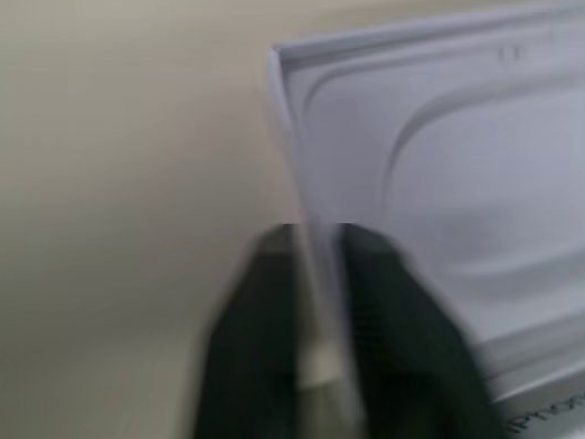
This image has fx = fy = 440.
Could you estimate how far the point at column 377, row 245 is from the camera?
It's roughly 83 mm from the lens.
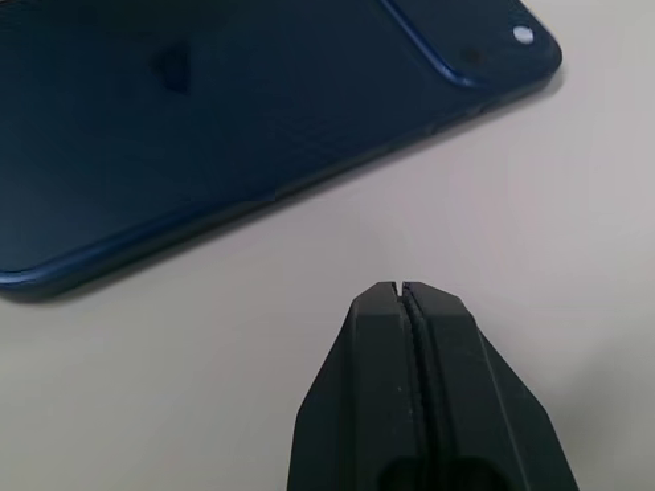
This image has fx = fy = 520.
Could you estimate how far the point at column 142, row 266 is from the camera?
It's roughly 110 mm from the lens.
